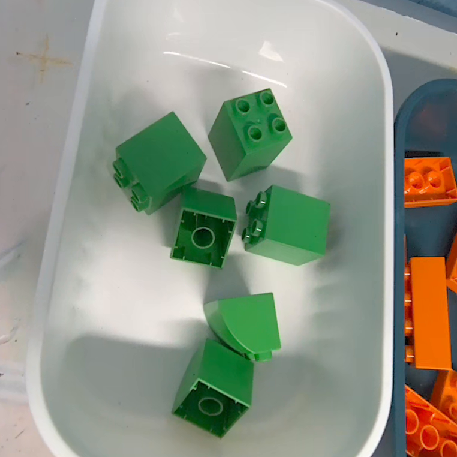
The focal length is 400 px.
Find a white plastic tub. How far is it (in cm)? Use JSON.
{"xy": [203, 30], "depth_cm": 24.9}
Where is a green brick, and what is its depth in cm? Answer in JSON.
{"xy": [159, 162], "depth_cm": 21.9}
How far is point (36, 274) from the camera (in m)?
0.225
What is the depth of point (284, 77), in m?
0.275
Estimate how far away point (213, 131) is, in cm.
25.3
